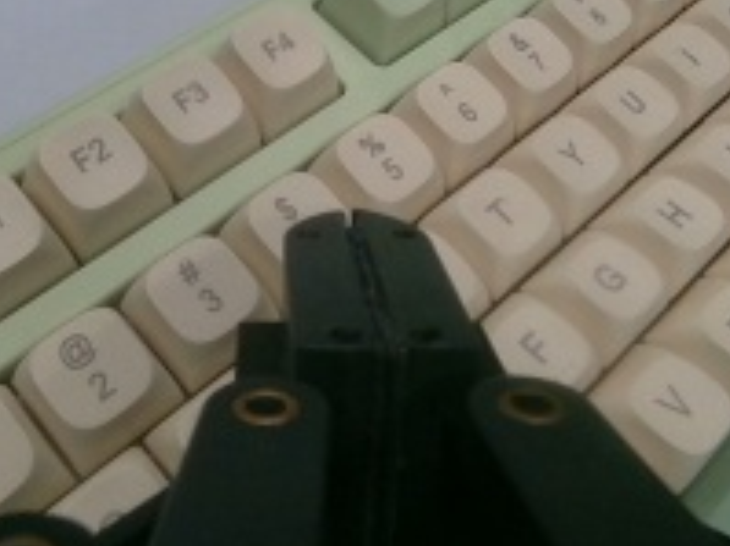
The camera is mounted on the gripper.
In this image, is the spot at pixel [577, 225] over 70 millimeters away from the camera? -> Yes.
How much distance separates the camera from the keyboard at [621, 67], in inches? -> Around 6.1 inches.
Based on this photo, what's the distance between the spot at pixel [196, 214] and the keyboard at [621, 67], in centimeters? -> Around 8.5 centimeters.
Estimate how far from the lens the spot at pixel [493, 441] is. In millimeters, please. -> Around 68 millimeters.
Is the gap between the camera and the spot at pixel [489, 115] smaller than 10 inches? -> Yes.
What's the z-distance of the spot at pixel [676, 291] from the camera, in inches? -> Around 5.4 inches.
